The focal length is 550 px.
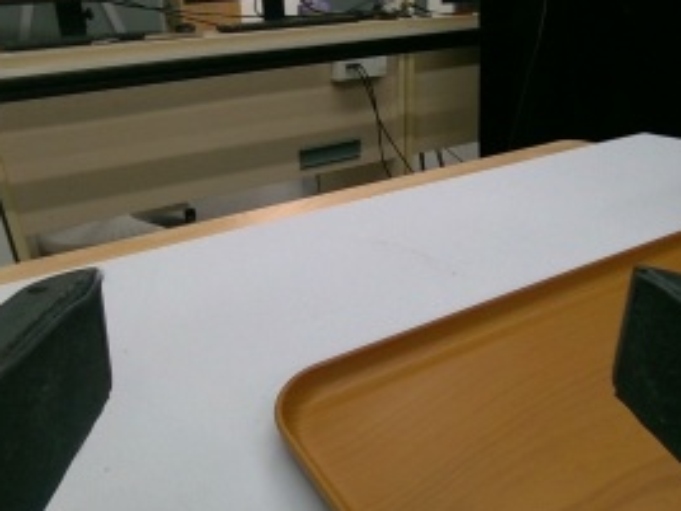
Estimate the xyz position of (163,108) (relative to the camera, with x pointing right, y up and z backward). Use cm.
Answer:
(-44.0, 36.6, -134.1)

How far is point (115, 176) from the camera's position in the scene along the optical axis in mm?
1353

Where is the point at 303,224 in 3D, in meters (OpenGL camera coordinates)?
(-0.032, 0.026, -0.466)

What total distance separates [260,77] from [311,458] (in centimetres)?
134.7

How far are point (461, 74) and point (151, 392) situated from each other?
164.6 cm

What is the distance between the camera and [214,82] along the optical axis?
1.38 meters

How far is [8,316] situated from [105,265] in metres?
0.36

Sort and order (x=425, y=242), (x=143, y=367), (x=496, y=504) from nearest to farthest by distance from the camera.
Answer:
1. (x=496, y=504)
2. (x=143, y=367)
3. (x=425, y=242)

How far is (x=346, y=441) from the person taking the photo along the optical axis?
22.6cm

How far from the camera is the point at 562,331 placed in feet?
0.97

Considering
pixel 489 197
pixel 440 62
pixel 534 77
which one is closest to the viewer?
pixel 489 197

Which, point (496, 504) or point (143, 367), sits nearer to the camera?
point (496, 504)

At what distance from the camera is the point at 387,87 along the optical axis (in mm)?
1620

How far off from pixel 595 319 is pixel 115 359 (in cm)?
26.0

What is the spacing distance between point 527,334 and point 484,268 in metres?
0.09

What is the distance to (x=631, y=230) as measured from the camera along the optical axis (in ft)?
1.38

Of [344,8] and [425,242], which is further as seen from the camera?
[344,8]

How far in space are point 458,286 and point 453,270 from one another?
0.074 ft

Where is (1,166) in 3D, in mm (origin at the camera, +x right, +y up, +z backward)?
(-780, 205, -1210)

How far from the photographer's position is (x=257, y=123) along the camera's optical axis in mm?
1480

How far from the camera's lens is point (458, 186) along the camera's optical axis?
0.54 m

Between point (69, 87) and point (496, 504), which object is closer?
point (496, 504)

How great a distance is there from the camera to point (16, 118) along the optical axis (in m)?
1.19
